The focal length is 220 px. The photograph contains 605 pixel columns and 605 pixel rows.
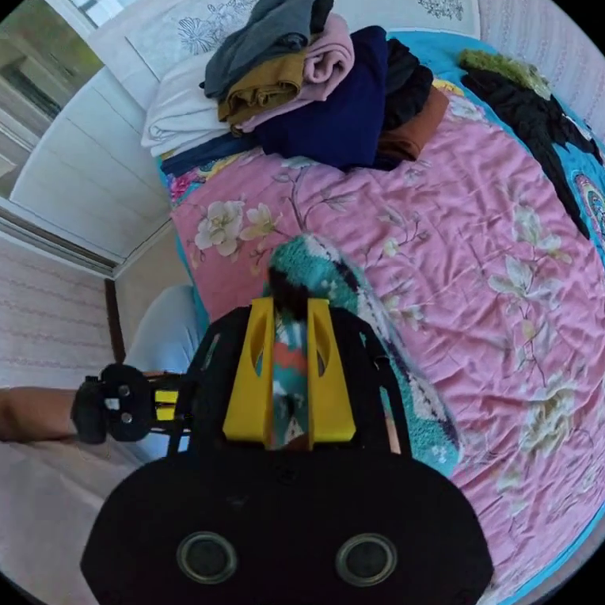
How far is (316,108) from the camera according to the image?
263mm

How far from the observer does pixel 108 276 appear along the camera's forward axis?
1.190 meters

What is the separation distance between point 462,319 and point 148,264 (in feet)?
5.160

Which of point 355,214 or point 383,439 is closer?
point 383,439

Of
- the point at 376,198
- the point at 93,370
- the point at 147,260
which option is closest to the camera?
the point at 376,198

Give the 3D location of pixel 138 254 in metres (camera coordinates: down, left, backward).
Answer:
(-0.326, 1.110, -1.235)

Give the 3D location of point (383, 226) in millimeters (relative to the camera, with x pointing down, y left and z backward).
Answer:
(-118, -130, -328)

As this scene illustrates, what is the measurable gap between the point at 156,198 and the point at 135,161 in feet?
0.917

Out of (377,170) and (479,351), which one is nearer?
(479,351)

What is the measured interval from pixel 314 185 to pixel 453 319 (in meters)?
0.318

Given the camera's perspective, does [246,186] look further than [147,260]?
No

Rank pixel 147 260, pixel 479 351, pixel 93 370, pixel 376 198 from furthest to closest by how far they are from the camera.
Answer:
pixel 147 260, pixel 93 370, pixel 376 198, pixel 479 351

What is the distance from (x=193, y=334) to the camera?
0.407 m

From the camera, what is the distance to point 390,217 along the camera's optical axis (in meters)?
0.329

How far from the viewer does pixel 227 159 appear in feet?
1.453

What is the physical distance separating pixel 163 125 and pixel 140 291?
3.888 feet

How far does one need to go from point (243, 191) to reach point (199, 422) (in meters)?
0.431

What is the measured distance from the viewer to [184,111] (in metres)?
0.325

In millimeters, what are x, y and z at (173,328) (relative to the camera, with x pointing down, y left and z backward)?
(52, 255, -393)

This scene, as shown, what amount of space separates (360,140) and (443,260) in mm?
227

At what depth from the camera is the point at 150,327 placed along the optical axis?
0.380 m

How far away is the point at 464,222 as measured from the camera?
0.303 m

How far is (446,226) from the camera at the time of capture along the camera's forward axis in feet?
1.013
